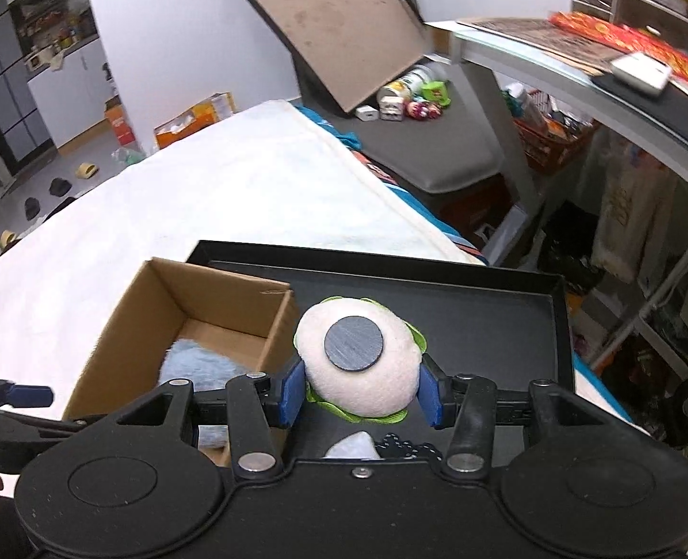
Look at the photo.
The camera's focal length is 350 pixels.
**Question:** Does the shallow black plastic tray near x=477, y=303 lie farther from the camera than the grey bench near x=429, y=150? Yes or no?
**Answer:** no

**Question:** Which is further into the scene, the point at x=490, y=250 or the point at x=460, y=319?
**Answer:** the point at x=490, y=250

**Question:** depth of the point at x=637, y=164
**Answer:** 0.36 metres

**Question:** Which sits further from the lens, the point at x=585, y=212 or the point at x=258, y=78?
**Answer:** the point at x=258, y=78

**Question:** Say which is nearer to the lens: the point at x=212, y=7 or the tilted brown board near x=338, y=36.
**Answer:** the tilted brown board near x=338, y=36

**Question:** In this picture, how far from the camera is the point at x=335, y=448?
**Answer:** 0.24 metres

